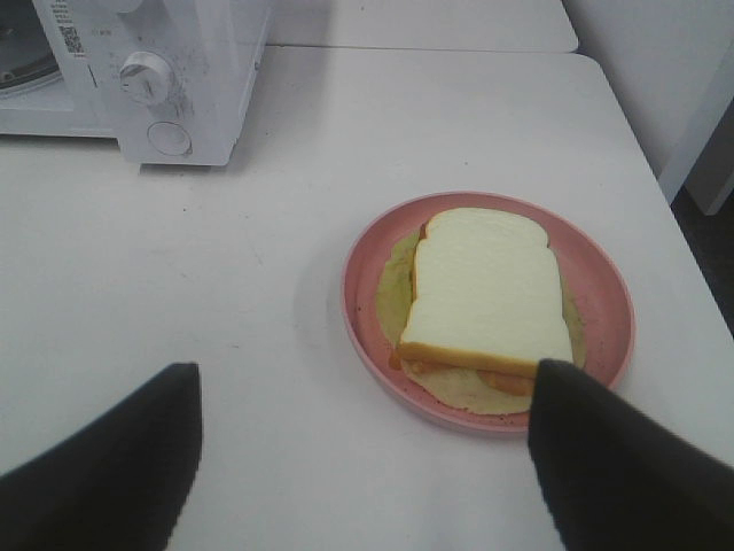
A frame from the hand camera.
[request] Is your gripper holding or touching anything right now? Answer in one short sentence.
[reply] No, the gripper is open with nothing between its fingers.
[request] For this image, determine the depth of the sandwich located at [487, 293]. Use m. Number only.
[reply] 0.379
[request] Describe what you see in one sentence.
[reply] A pink plate holding a slice of white bread on top of some other food sits on a pale surface, with part of a white appliance with a round knob behind it and two dark, blurry gripper fingers in the foreground.
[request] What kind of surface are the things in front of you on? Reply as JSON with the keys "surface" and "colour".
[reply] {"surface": "smooth flat countertop or tabletop", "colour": "white"}
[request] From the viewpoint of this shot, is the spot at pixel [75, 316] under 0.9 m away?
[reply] Yes.
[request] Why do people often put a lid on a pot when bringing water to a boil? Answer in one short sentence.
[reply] A lid traps heat so the water boils faster.
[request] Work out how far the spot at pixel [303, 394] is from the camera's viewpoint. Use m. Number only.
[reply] 0.382
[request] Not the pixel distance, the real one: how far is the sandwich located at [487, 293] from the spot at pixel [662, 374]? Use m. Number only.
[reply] 0.138
